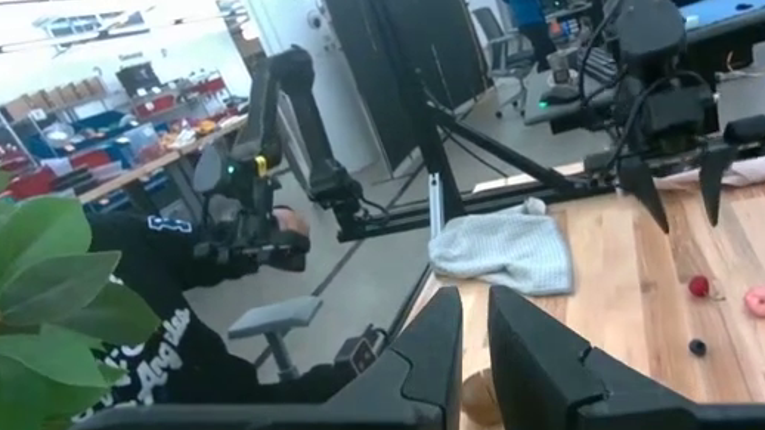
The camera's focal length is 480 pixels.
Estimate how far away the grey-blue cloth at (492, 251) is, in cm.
74.8
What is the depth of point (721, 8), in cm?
115.2
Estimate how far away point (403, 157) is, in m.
4.41
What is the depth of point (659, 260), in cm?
61.6
